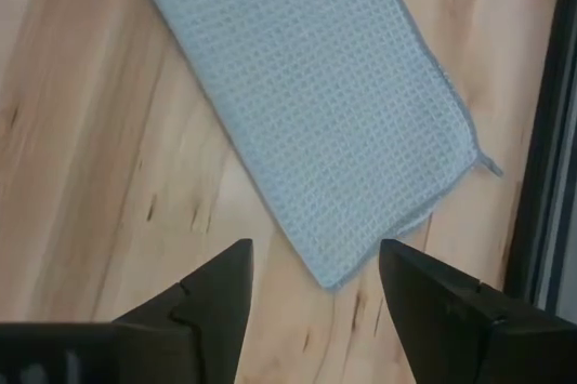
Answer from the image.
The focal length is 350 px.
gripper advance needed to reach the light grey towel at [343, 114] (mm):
170
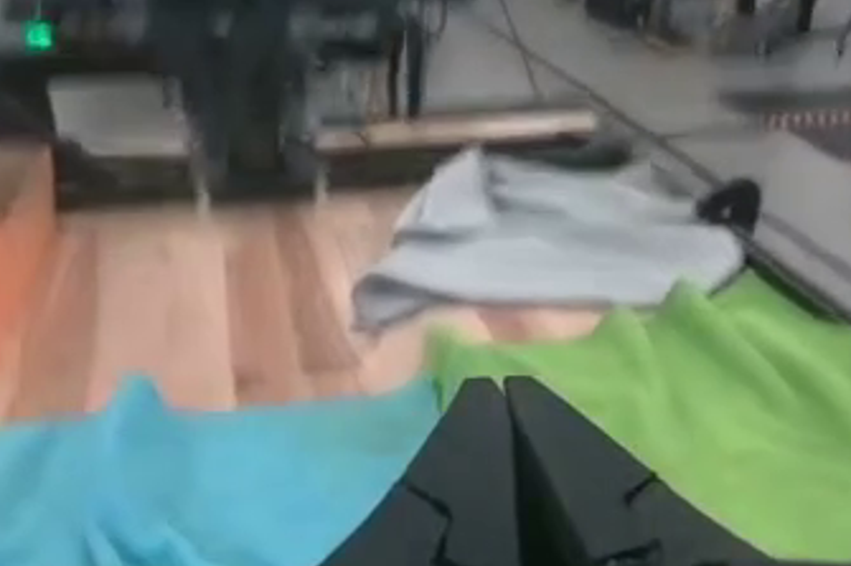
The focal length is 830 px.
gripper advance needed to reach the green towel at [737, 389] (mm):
354
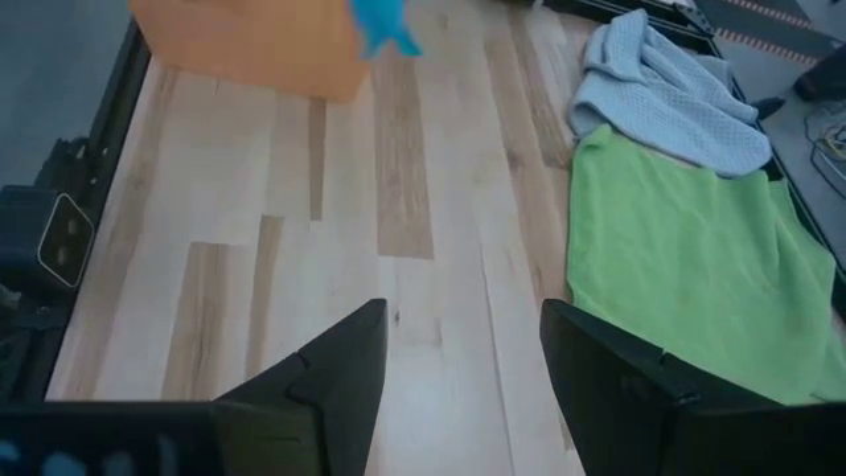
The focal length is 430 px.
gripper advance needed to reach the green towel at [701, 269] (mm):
306
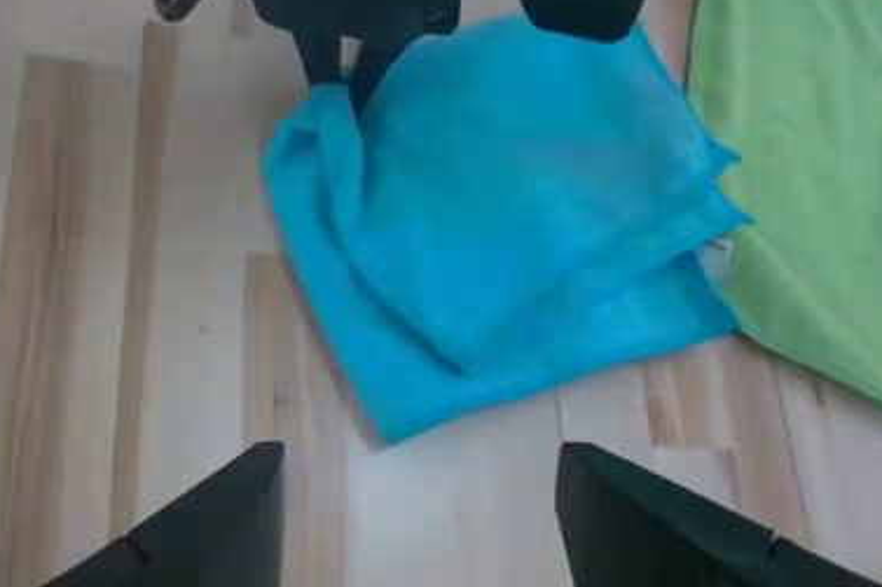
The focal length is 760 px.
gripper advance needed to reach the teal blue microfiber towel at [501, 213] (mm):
222
